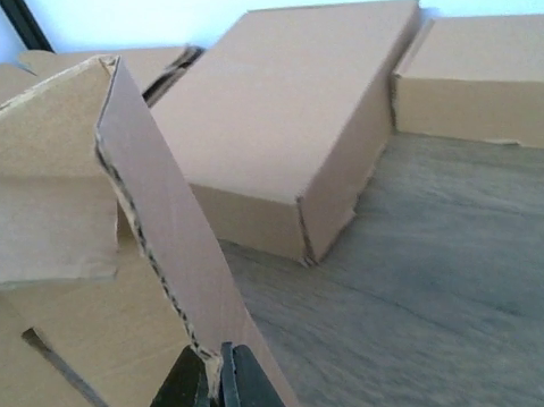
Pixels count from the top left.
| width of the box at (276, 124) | 192 mm |
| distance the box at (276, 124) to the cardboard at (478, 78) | 143 mm |
